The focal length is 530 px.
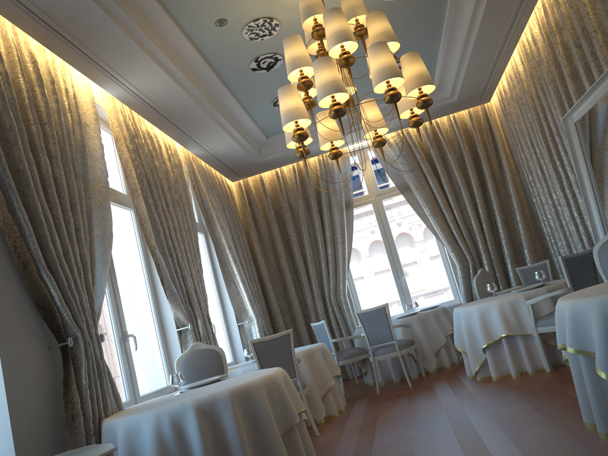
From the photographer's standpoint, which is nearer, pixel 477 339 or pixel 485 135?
pixel 477 339

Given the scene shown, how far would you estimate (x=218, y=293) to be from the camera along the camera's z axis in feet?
28.3

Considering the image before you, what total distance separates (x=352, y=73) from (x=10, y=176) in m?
4.96

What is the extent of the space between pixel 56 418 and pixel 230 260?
465 centimetres

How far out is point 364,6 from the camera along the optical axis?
488cm

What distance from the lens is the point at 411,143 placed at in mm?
9612

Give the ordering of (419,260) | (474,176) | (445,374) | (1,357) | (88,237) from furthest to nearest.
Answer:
(419,260) > (474,176) > (445,374) > (88,237) > (1,357)

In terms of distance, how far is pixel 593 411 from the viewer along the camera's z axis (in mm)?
3230

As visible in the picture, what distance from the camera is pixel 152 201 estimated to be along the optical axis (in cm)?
629

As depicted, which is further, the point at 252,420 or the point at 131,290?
the point at 131,290

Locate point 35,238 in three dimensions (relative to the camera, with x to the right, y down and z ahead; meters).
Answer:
(-1.94, 0.08, 3.81)

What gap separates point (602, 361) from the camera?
9.87 feet

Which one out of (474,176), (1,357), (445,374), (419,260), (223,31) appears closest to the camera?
(1,357)

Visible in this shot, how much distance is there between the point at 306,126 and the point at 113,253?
3215 millimetres

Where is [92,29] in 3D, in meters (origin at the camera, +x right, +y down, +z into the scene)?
(-1.85, -1.75, 4.63)

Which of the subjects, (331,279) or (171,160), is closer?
(171,160)

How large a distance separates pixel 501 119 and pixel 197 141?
214 inches

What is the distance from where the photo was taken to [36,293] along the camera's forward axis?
12.6 feet

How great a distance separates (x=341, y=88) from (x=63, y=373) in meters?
3.07

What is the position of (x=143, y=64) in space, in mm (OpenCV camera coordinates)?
(-1632, -1668, 5370)

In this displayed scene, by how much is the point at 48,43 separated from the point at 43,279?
2.20 m

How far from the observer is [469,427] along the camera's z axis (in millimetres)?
4180

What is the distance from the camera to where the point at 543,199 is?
329 inches
